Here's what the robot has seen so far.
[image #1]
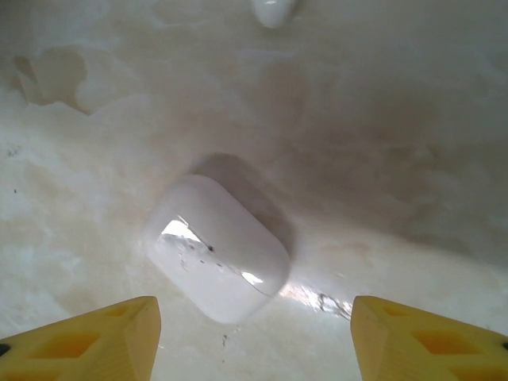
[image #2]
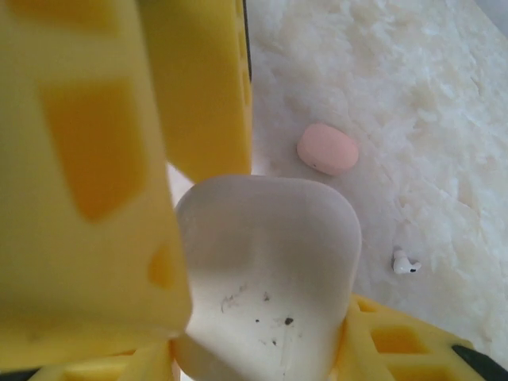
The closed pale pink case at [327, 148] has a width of 5.7 centimeters.
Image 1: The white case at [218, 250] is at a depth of 11.5 centimeters.
